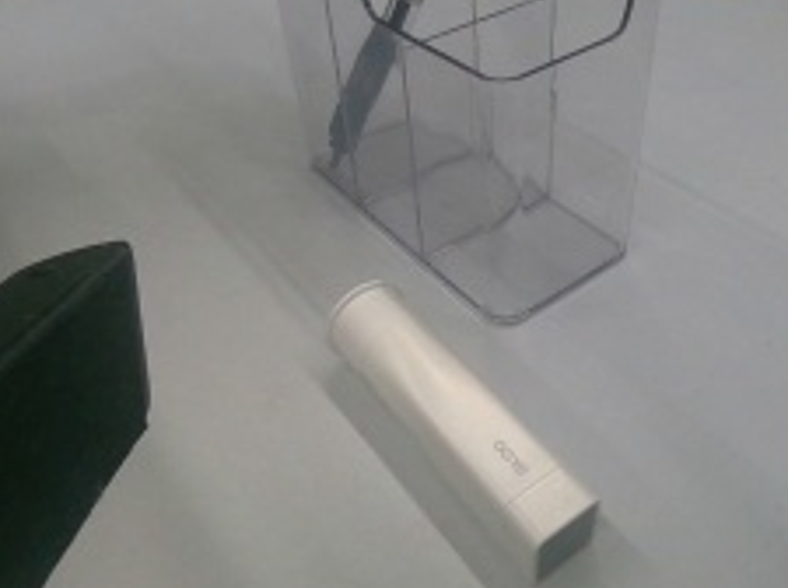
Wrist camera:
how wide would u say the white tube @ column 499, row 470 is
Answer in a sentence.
The real width of the white tube @ column 499, row 470 is roughly 21 millimeters.

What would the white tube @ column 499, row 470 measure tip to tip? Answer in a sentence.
Tip to tip, the white tube @ column 499, row 470 measures about 89 millimeters.

